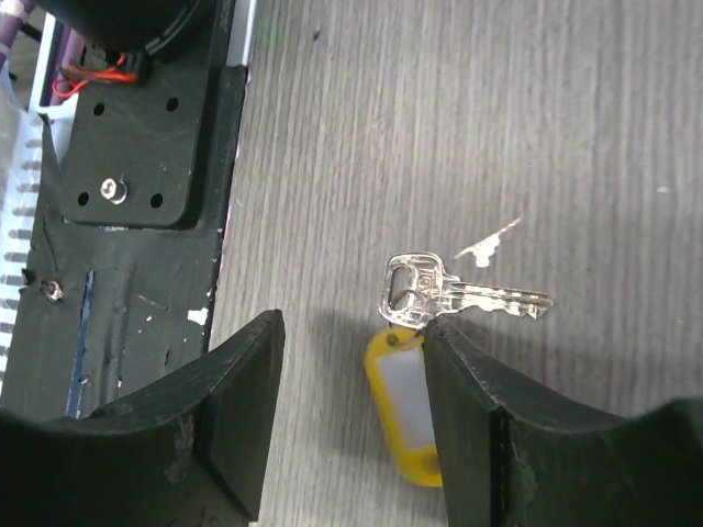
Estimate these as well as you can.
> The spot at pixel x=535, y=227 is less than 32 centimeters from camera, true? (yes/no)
yes
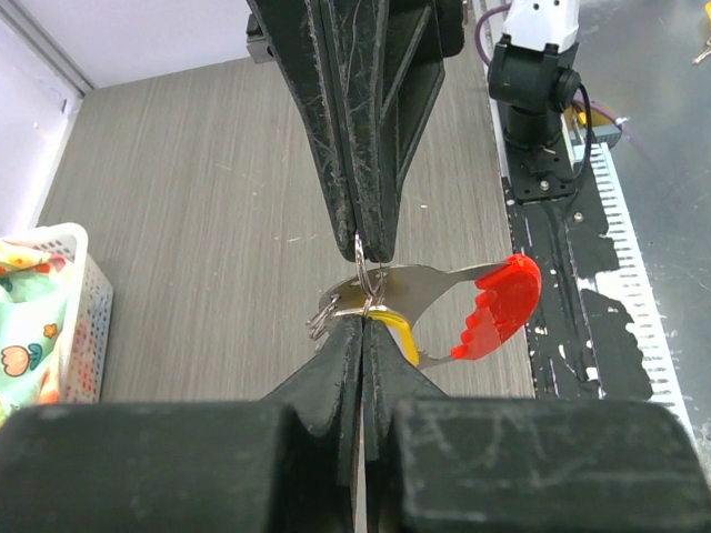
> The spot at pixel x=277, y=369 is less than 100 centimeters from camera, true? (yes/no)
yes
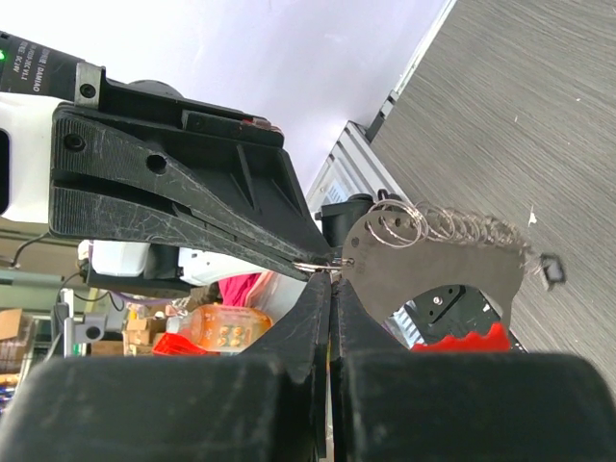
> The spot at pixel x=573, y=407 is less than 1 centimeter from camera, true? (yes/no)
no
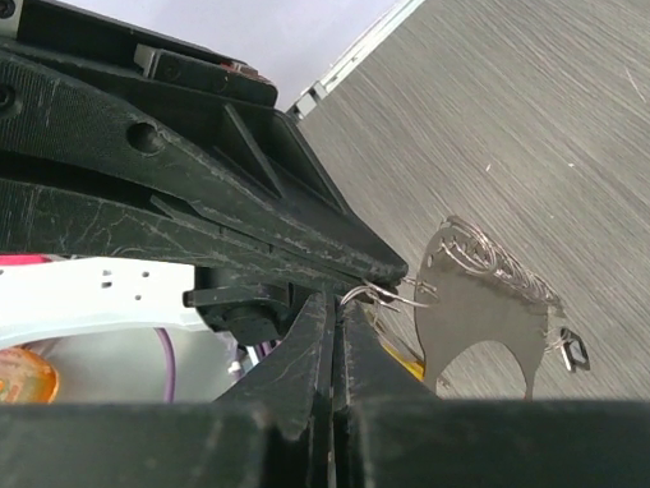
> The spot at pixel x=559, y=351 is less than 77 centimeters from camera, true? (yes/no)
yes
